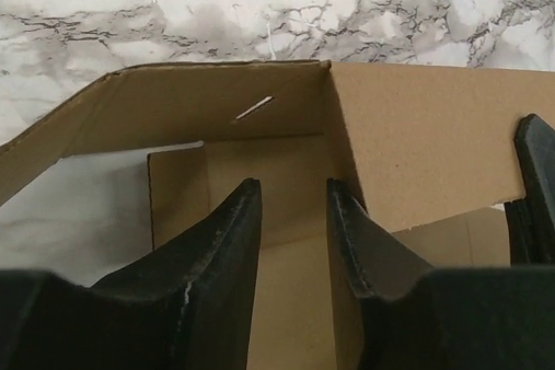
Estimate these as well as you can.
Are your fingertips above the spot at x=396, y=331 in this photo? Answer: Yes.
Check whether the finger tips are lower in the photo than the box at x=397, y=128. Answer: Yes.
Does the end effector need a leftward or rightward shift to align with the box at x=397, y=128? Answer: It's right for the box.
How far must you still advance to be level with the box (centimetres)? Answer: 1.1 cm.
